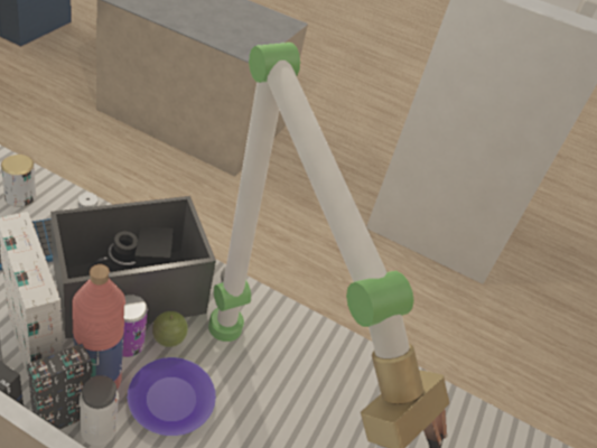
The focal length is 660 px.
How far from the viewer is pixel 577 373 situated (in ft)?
8.157

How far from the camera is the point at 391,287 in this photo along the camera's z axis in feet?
2.666

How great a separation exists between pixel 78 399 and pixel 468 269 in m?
1.873

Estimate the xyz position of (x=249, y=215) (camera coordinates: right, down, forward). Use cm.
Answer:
(-8.9, -1.5, 119.6)

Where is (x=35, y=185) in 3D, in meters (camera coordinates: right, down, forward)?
(-0.636, -0.093, 1.571)

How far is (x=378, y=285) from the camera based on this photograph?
2.658 feet

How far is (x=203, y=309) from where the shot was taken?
4.737 ft

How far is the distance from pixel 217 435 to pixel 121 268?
387 millimetres

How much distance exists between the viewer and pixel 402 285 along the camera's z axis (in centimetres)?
82.0

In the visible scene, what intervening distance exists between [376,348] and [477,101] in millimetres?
1642

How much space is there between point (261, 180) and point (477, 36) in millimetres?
1313

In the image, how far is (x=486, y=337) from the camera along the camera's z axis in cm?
252.0

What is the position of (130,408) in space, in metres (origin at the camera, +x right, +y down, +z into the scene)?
(-0.313, 0.342, 1.242)

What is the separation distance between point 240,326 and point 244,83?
140.8 cm

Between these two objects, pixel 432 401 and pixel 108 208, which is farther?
pixel 108 208

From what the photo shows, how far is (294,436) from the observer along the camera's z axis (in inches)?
50.95

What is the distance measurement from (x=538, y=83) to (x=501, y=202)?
0.483 meters

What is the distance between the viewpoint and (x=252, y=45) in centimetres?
262.5

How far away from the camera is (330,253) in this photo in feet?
8.767

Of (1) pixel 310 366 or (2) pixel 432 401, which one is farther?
(1) pixel 310 366
